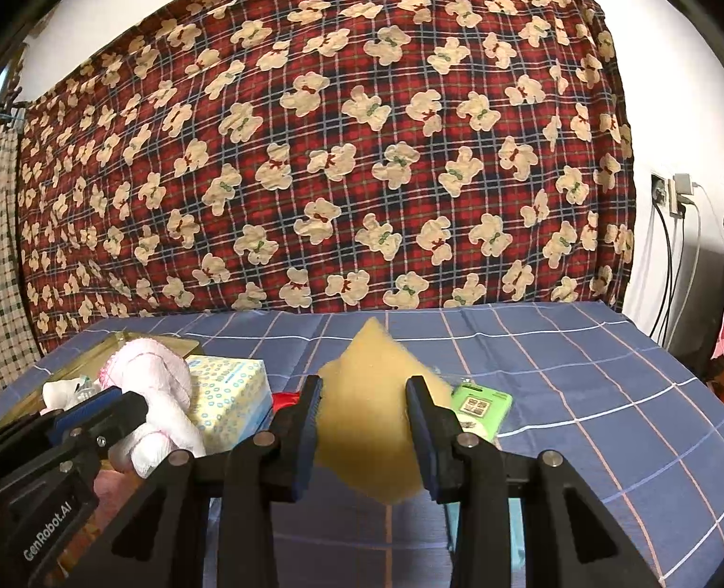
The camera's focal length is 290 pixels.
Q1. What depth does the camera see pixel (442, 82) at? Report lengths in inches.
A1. Seen from the camera, pixel (442, 82) lies at a depth of 14 in.

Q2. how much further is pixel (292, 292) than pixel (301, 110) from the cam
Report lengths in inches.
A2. Seen from the camera, pixel (292, 292) lies further off than pixel (301, 110) by about 5 in.

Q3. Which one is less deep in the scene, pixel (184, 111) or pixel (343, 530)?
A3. Comparing how far pixel (184, 111) and pixel (343, 530) are from the camera, the nearer is pixel (343, 530).

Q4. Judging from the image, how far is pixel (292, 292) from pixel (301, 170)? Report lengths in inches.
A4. Straight-line distance, pixel (292, 292) to pixel (301, 170): 8 in.

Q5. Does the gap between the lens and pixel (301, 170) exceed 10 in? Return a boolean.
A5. True

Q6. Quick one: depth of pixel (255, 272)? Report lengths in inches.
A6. The distance from the camera to pixel (255, 272) comes out to 18 in.

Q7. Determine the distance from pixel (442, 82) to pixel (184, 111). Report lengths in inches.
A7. From pixel (442, 82) to pixel (184, 111) it is 17 in.

